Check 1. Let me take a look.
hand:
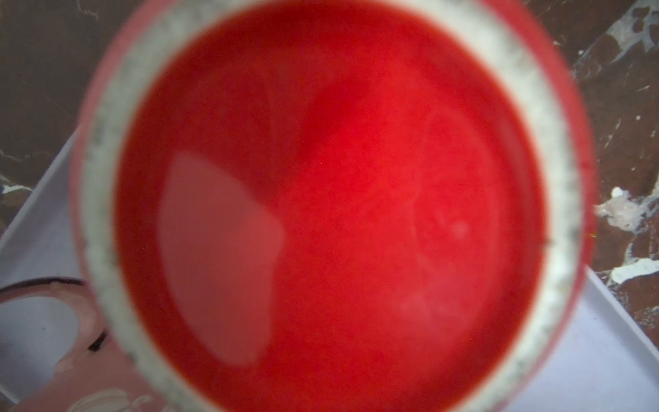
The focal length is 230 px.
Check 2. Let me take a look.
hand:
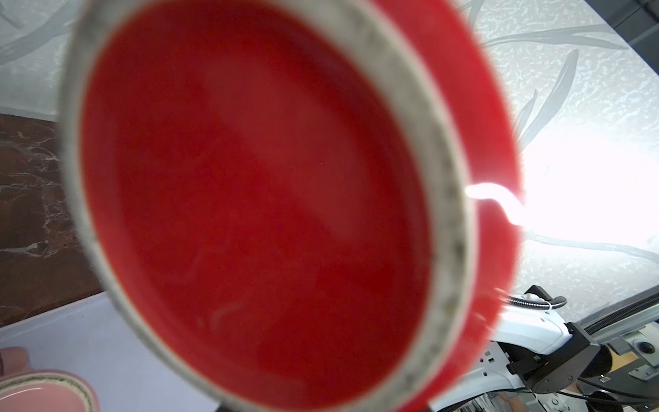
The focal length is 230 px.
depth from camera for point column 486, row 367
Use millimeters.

377 mm

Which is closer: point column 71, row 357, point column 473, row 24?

point column 71, row 357

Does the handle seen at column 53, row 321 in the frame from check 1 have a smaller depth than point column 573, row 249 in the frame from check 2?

yes

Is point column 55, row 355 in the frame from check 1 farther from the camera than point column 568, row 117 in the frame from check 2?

no

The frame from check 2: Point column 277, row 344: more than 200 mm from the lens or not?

no

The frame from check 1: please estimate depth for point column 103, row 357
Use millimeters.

107 mm

